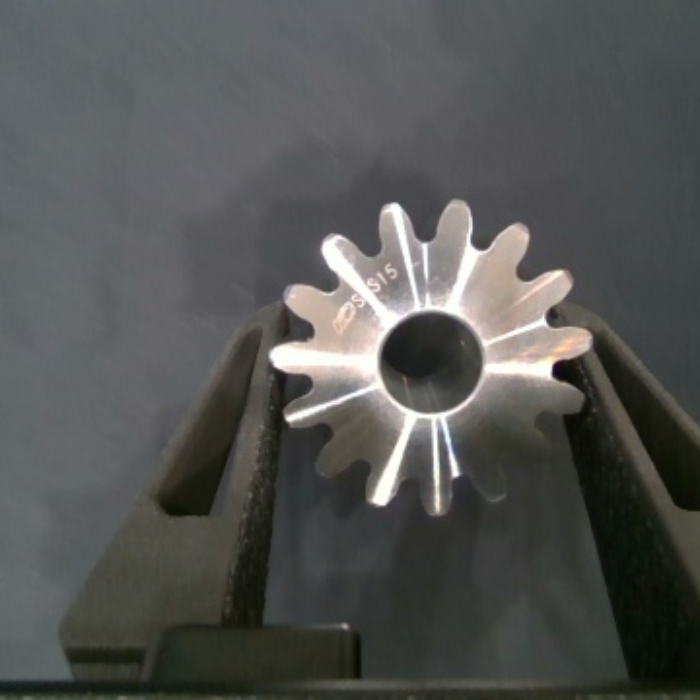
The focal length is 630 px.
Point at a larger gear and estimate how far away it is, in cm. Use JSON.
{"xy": [448, 397], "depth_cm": 10.0}
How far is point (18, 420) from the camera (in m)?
0.154
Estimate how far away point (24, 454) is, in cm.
15.6
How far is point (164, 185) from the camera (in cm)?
14.6
